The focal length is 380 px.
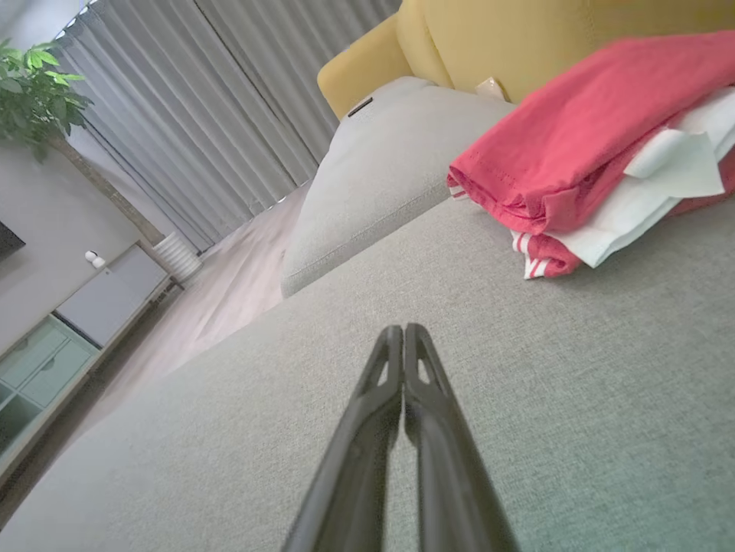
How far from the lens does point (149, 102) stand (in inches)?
141.10

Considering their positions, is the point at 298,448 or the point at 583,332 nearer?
the point at 583,332

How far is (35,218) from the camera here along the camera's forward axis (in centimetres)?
274.7

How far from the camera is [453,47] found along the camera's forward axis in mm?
1141

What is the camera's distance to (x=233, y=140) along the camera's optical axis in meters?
3.72

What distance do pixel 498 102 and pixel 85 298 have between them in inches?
101.42

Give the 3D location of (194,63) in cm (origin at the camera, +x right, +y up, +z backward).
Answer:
(-145.9, 180.0, -343.1)

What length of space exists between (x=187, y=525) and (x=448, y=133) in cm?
68.1

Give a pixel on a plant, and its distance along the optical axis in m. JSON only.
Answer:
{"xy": [24, 84], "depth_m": 2.690}

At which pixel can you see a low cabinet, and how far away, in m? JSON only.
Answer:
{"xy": [24, 368], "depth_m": 1.896}

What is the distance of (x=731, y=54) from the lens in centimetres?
18.9

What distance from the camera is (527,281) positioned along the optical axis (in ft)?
0.73

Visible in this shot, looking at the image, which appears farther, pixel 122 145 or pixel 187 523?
pixel 122 145

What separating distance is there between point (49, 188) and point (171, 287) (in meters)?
1.09

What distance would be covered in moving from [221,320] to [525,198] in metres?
1.90

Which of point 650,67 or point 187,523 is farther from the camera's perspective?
point 187,523

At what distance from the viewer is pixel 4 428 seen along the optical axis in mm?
1745

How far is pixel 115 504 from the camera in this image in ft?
1.01

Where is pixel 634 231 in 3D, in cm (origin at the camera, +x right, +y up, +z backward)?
(13.1, 2.2, -17.6)
